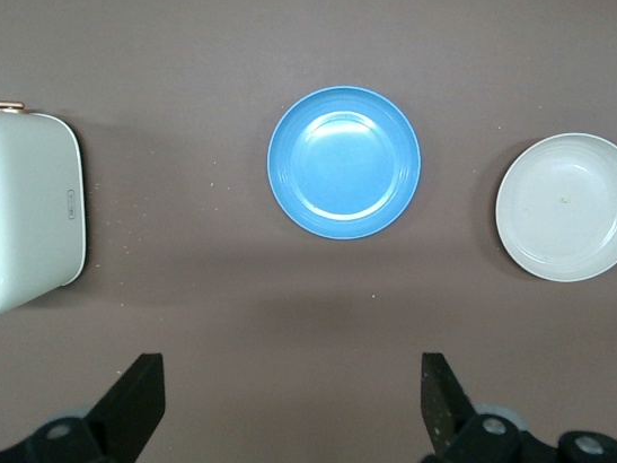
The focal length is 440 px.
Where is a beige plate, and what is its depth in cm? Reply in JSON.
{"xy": [570, 207], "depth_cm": 59.0}
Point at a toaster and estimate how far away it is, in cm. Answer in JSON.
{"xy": [18, 215], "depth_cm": 46.1}
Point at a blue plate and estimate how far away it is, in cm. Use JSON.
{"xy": [344, 162], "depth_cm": 58.5}
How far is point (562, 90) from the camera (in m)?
0.583
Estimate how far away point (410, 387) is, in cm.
62.5
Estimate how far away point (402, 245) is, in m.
0.604
